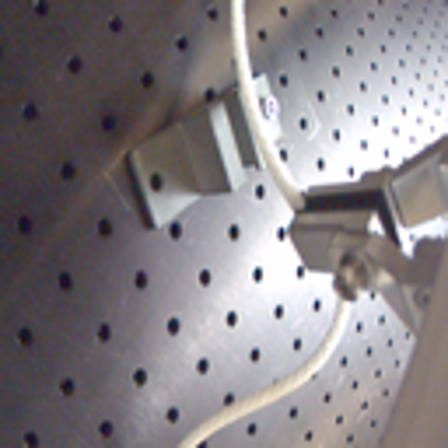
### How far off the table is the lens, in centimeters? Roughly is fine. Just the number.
15

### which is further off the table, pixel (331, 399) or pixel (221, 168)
pixel (221, 168)

